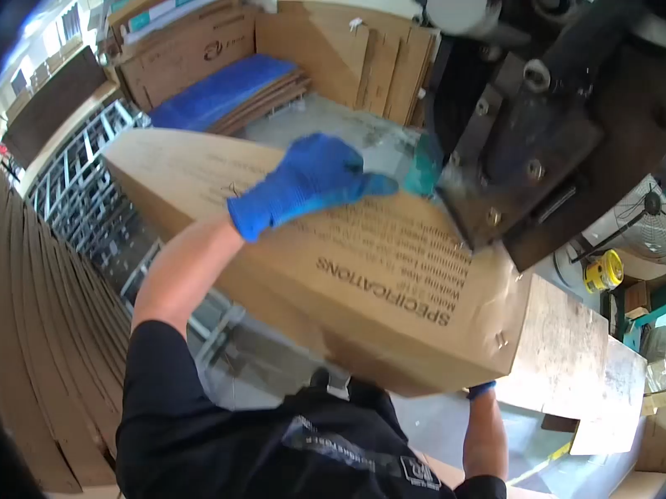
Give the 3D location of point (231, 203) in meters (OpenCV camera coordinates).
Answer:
(-0.100, -0.045, 0.237)

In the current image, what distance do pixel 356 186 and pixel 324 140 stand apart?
5.8 centimetres

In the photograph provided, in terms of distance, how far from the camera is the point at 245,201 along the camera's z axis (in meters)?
0.239

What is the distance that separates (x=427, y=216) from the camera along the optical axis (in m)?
0.251

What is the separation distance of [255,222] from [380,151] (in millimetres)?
1984

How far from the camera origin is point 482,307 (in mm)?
214

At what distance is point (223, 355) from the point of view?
1165mm

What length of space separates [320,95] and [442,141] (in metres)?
2.324

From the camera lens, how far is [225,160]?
33.5 centimetres

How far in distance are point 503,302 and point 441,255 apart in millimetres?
84

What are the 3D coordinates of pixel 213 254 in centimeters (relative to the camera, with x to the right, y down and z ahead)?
(-12.7, 0.5, 25.1)

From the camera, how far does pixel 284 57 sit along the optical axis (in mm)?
1819

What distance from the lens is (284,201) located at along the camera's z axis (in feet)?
0.795

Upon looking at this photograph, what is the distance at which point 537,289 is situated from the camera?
1.215 metres

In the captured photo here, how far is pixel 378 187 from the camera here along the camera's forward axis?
24.8cm

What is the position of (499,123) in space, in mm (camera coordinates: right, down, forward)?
(118, -92, 139)
